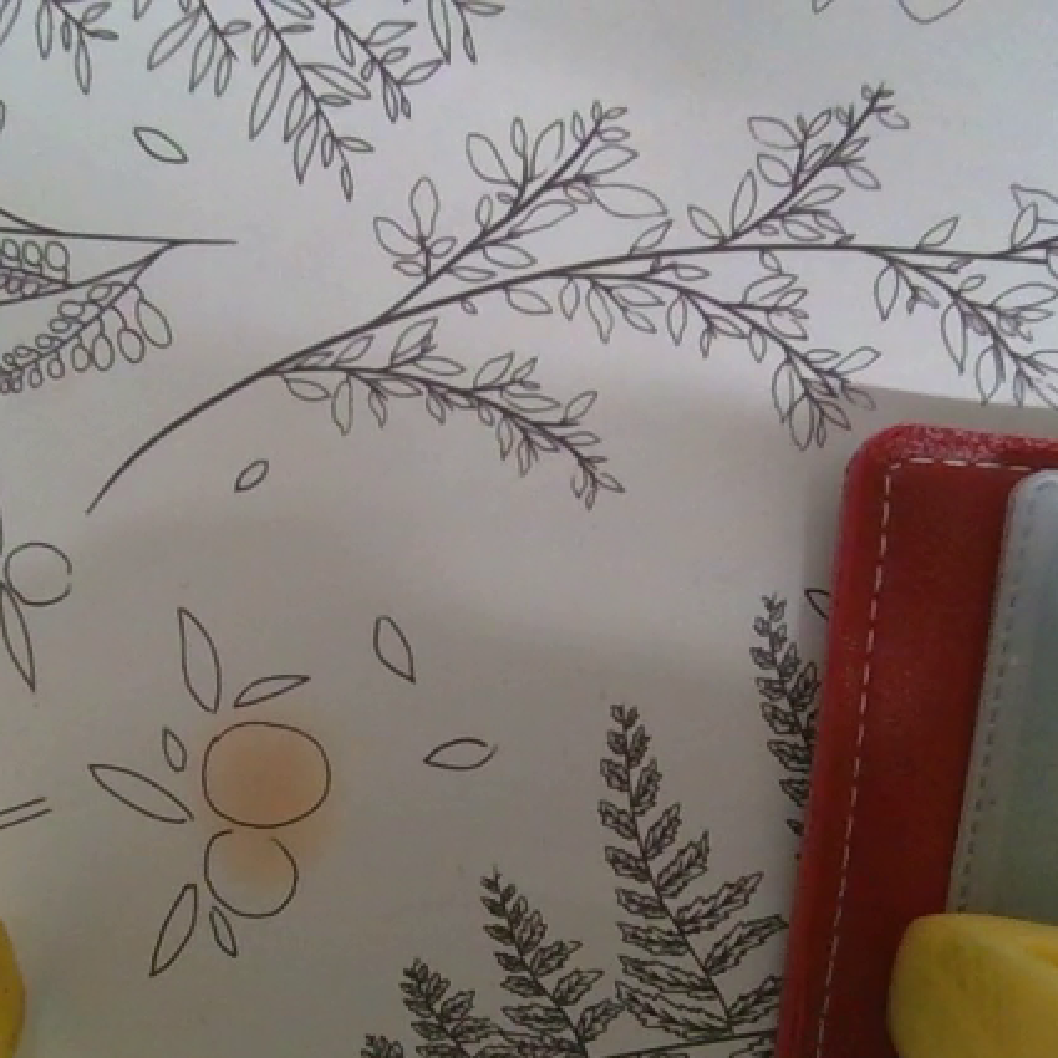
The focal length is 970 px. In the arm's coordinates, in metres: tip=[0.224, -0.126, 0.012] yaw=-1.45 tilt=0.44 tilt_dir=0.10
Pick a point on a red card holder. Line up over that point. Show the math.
Red card holder: at (927, 486)
Where the gripper would land: (497, 942)
Gap right in the image ≈ 0.039 m
Gap up in the image ≈ 0.044 m
Image right, in the arm's axes = (cos(yaw), sin(yaw)) = (cos(-1.45), sin(-1.45)) = (0.121, -0.993)
Image up, in the arm's axes = (-sin(yaw), cos(yaw)) = (0.993, 0.121)
Move = gap right × image right + gap up × image up = 0.039 × (0.121, -0.993) + 0.044 × (0.993, 0.121) = (0.048, -0.033) m
New position = tip + move = (0.224, -0.126) + (0.048, -0.033) = (0.272, -0.159) m
Distance to move = √(0.048² + (-0.033)²) = 0.058 m
Lined up to begin with (within 0.02 m)? 0.058 ≥ 0.02, so no
